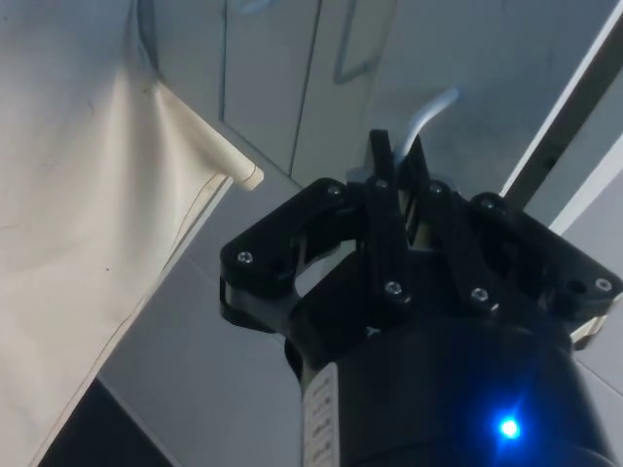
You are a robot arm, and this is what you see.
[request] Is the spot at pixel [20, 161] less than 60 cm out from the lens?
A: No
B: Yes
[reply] B: Yes
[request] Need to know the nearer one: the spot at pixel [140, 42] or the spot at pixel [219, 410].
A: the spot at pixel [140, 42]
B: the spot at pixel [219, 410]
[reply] A: the spot at pixel [140, 42]
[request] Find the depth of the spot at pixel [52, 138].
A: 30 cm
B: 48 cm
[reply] B: 48 cm
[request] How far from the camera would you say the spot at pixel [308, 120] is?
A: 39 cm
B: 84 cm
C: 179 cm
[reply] A: 39 cm
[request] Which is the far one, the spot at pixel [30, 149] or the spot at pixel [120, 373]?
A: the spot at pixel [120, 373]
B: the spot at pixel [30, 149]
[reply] A: the spot at pixel [120, 373]
